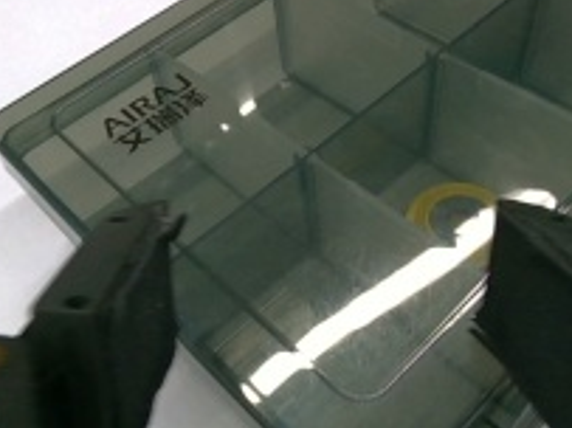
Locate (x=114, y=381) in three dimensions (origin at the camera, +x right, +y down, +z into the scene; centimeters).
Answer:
(-2.1, 2.0, 7.2)

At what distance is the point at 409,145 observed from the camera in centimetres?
18.0

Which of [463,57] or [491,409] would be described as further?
[463,57]

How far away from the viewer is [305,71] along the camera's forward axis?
0.709ft

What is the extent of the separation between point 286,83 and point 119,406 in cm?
16.4

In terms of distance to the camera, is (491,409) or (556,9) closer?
(491,409)

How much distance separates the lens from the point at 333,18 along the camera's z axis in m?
0.186

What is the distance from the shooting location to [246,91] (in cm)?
21.9

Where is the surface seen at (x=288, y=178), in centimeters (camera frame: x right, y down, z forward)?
(0.1, -0.8, 14.9)

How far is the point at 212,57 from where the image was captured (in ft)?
0.638

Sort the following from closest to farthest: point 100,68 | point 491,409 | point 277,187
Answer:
point 491,409 → point 277,187 → point 100,68

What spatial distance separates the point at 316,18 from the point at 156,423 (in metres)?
0.128

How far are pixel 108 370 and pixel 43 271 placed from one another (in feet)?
0.408

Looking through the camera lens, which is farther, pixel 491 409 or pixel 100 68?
pixel 100 68

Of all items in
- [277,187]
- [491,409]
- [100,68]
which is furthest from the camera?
[100,68]

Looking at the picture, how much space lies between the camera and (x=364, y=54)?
0.605 feet

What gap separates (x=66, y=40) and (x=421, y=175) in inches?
6.26

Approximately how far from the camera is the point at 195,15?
0.182 m

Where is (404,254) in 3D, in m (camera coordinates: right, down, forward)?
(0.026, 0.009, 0.135)

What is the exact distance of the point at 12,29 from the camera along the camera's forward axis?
0.264 m

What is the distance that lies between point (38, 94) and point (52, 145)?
1.4cm

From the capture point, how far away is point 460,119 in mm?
169

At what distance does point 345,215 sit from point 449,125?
0.163ft
